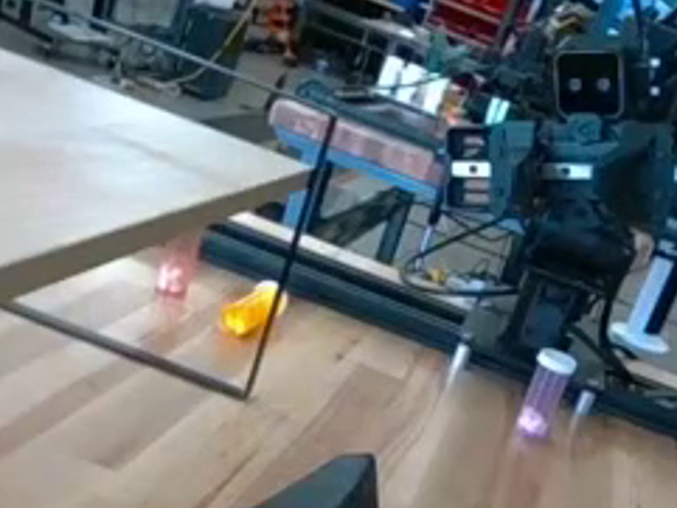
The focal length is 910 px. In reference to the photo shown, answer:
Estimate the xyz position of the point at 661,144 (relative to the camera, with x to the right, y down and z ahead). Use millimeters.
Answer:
(211, -73, 577)

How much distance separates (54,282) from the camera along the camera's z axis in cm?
29.0

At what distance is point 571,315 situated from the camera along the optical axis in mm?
724

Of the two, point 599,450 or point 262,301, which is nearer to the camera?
point 599,450

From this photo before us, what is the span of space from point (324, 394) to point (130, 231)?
0.973ft

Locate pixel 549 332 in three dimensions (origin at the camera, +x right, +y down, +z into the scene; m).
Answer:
(0.172, 0.064, 0.726)

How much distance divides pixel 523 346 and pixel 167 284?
28.0cm

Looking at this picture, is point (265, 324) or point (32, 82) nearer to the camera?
point (32, 82)

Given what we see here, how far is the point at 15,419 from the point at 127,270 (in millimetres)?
249

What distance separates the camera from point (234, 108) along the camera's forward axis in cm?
496.2

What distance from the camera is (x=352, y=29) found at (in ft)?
14.221

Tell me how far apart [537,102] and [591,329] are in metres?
0.224

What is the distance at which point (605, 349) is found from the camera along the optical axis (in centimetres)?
73.3

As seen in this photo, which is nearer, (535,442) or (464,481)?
(464,481)

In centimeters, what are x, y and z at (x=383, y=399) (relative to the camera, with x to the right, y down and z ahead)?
(3.2, 10.0, 62.3)

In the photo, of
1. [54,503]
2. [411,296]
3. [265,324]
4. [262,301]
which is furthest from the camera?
[411,296]

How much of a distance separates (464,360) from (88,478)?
36.2 centimetres

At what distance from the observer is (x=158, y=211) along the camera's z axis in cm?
36.0

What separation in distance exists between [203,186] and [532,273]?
387 millimetres

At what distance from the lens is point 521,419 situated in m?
0.645

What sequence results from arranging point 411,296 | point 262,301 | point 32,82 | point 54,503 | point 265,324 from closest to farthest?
point 54,503, point 32,82, point 265,324, point 262,301, point 411,296

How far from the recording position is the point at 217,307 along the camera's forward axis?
0.703 meters

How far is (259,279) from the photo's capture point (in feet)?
2.584
